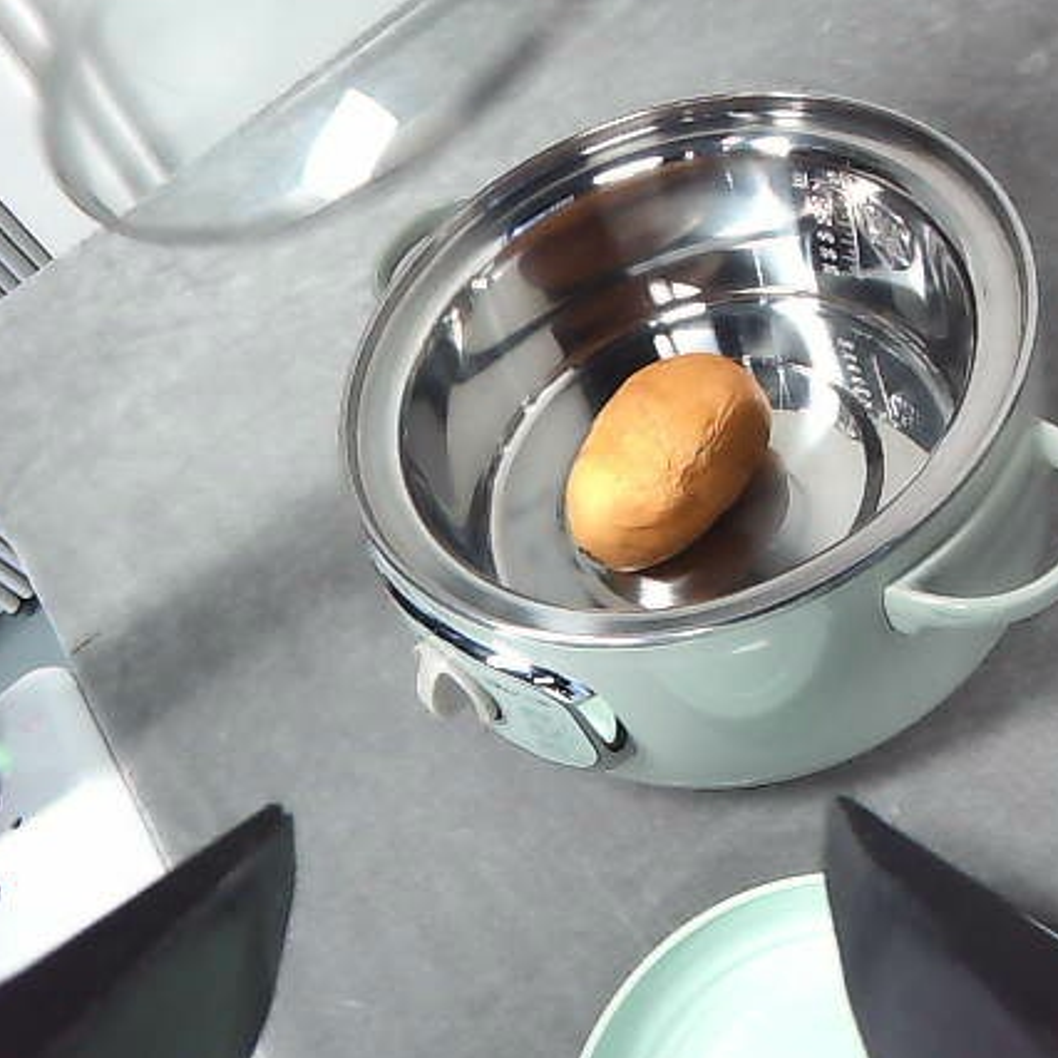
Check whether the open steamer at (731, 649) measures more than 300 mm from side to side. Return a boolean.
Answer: False
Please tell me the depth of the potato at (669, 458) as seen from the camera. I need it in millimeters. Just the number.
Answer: 402
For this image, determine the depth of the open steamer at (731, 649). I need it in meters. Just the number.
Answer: 0.332
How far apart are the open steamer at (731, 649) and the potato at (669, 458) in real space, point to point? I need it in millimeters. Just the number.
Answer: 95
